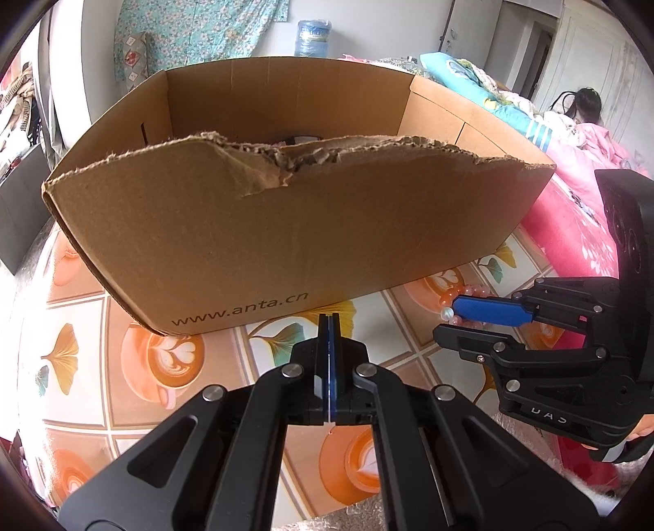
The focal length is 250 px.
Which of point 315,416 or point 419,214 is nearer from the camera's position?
point 315,416

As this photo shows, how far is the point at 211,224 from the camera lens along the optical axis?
7.3 centimetres

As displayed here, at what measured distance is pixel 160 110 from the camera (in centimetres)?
15.0

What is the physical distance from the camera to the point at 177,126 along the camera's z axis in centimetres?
20.2

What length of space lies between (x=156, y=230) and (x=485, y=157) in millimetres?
134

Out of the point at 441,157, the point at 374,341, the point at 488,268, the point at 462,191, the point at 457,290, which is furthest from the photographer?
the point at 488,268

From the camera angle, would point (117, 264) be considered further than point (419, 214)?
No

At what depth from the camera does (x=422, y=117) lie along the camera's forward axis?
261mm

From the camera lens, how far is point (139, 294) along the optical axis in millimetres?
84

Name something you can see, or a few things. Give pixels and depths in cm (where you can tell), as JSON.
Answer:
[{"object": "bracelet", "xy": [469, 290]}, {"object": "water bottle", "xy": [312, 38]}, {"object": "box", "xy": [285, 228], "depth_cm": 8.7}, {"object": "tablecloth", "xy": [163, 360], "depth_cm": 11.4}]

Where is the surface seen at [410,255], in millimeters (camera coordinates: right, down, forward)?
(48, -3, 142)

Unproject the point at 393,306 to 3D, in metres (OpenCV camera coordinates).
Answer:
(0.043, 0.031, 0.163)

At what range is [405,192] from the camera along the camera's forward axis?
9.3 centimetres

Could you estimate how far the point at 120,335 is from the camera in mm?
113

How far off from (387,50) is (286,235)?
97.98 inches

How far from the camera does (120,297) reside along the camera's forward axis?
83 millimetres

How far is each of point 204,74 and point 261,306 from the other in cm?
22.9

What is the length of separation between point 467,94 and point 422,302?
0.75 m
